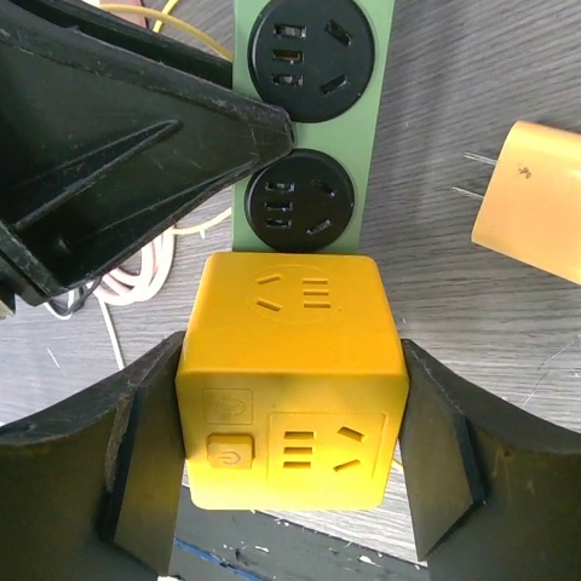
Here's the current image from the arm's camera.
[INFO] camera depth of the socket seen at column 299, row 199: 15.3cm
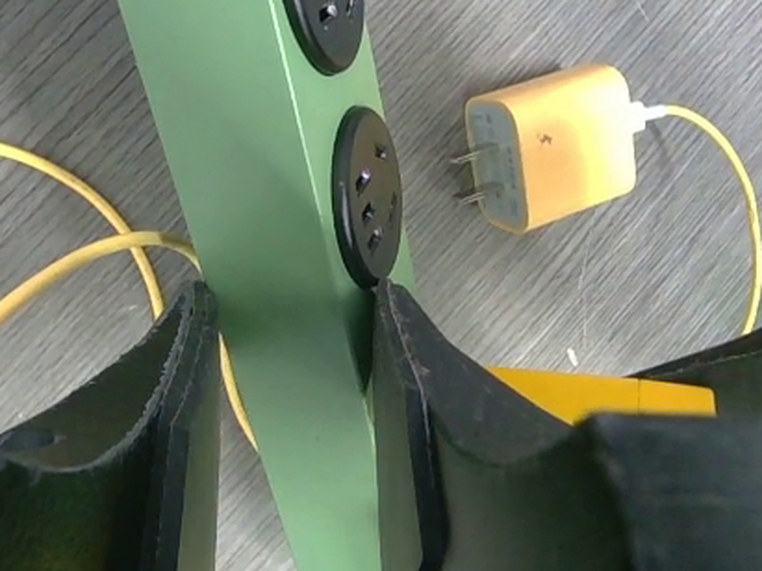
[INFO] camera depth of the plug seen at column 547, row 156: 21.2cm
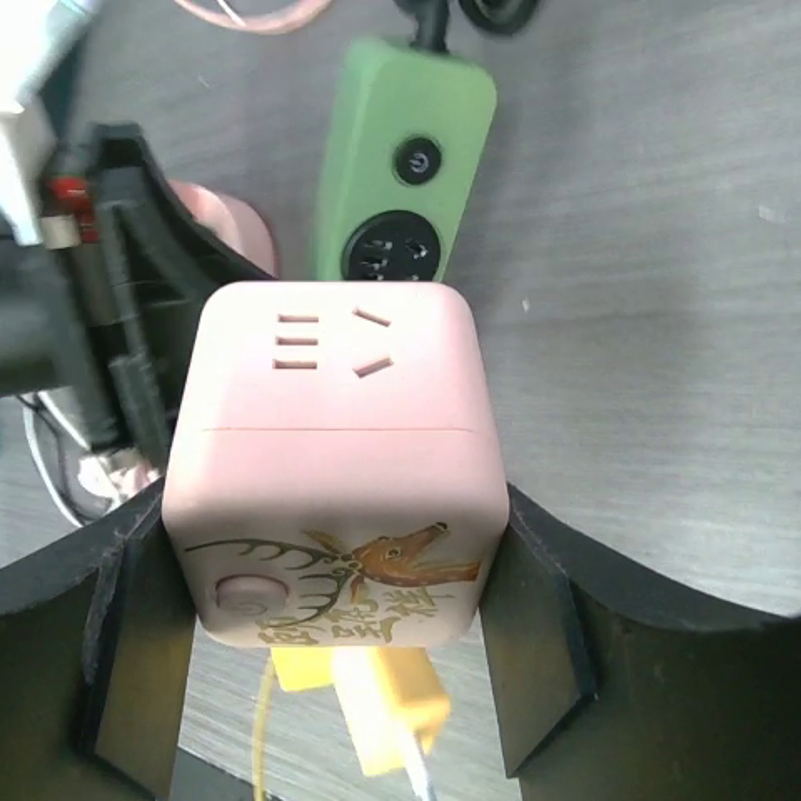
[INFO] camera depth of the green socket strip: 21.1cm
